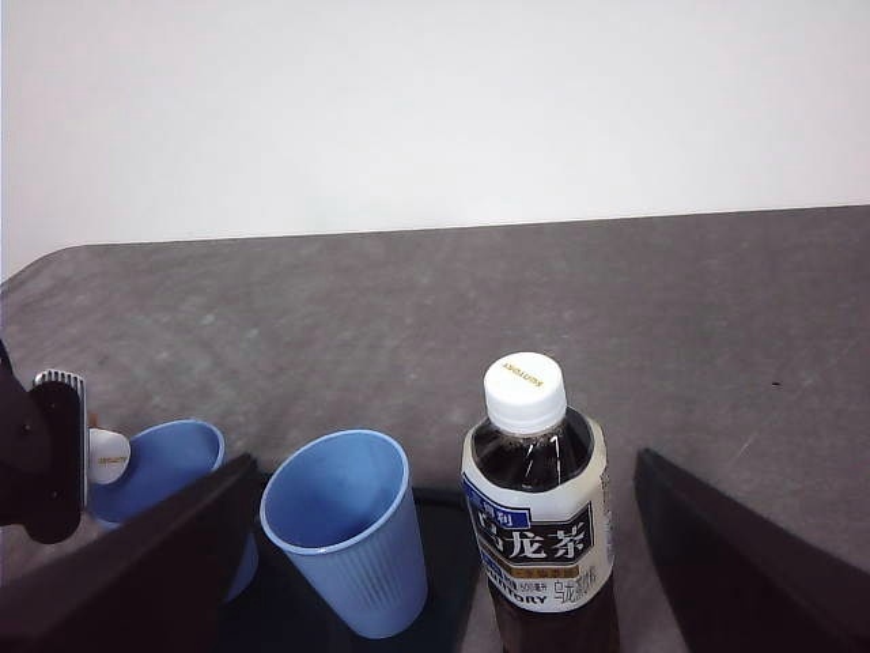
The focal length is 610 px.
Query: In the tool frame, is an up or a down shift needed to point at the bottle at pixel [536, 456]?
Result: It's down in the gripper's frame.
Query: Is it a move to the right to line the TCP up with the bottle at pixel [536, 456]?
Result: Yes.
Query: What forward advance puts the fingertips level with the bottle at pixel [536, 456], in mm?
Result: Close to 96 mm.
